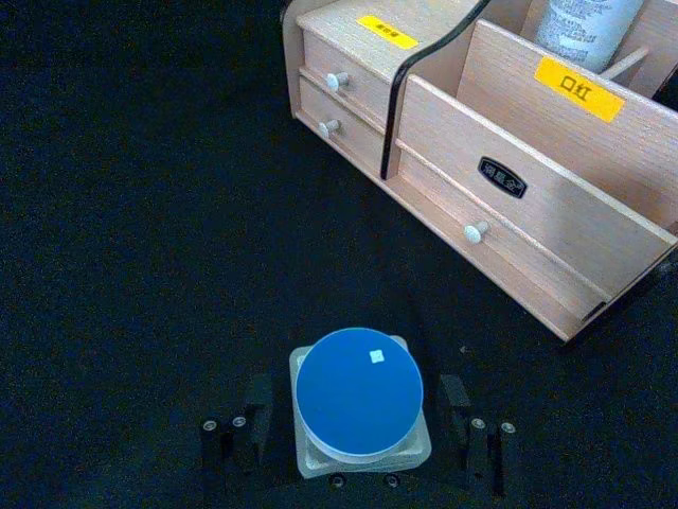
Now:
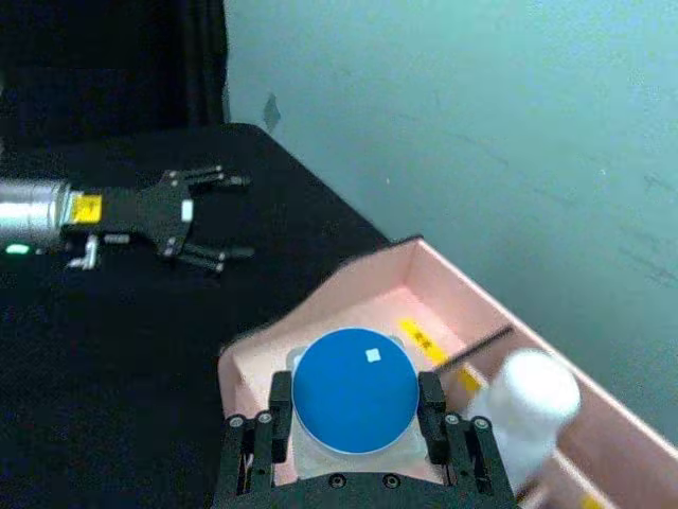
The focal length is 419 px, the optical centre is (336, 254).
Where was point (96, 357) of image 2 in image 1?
[147, 91]
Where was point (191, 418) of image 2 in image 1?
[258, 121]
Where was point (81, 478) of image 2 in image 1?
[170, 170]
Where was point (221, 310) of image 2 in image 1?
[258, 43]
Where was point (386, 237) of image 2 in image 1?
out of view
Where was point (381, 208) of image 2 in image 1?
out of view
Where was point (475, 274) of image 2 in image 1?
out of view
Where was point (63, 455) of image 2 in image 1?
[146, 158]
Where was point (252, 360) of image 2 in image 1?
[316, 17]
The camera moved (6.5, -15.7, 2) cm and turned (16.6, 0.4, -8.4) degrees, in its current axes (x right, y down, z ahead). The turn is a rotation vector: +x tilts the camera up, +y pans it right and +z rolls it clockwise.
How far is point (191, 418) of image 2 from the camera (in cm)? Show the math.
In image 1: (258, 121)
Lens distortion: small
Without the rotation = (258, 121) rotated by (-16.6, -0.4, 8.4) degrees = (270, 237)
Shift in y = 237 - 418 = -181 px
Pixels from centre = 237 - 254 = -17 px
Depth = (focal length * move down - pixels from centre * move ahead) / shift = (419 * (-15.7) - (-17) * 2) / (-181) = (-6578.3 - (-34)) / (-181) = -6544.3 / (-181) = 36.2 cm
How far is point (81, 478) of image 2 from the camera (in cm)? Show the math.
In image 1: (170, 170)
Lens distortion: small
Without the rotation = (170, 170) rotated by (-16.6, -0.4, 8.4) degrees = (175, 269)
Shift in y = 269 - 478 = -209 px
Pixels from centre = 269 - 254 = 15 px
Depth = (focal length * move down - pixels from centre * move ahead) / shift = (419 * (-15.7) - 15 * 2) / (-209) = (-6578.3 - 30) / (-209) = -6608.3 / (-209) = 31.6 cm
